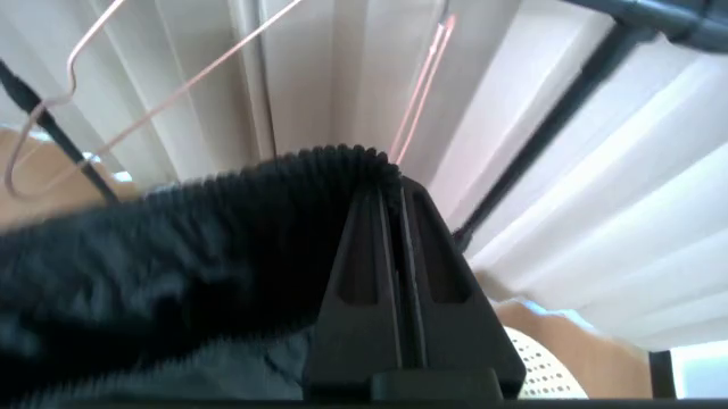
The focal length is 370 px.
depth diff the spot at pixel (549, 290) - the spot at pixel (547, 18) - 703mm.
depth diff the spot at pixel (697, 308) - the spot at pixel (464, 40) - 470mm.
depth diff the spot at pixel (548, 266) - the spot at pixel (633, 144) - 414mm.
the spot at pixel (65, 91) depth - 1046mm.
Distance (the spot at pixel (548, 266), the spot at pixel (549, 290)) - 192mm.
